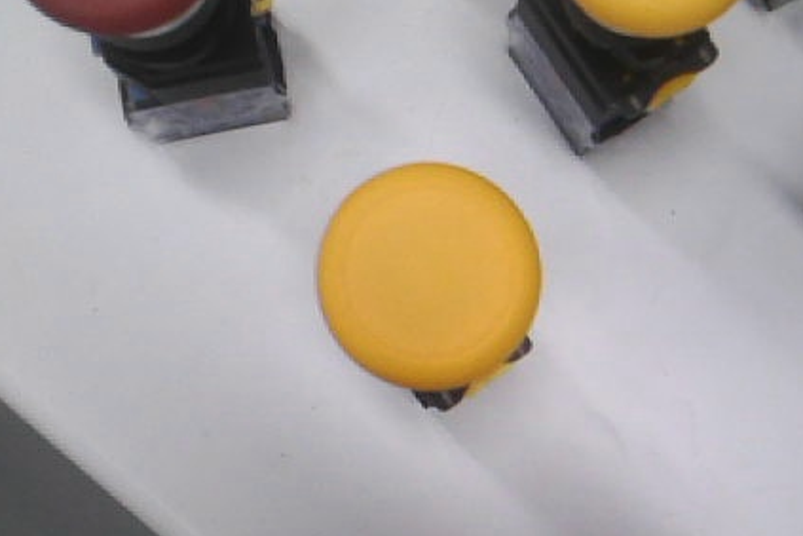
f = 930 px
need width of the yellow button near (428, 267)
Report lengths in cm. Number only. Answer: 3.7
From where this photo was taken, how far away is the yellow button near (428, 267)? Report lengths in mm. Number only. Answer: 155
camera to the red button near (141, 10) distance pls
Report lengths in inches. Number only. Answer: 6.2
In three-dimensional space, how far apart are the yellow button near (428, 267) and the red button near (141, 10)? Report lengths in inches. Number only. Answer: 2.5
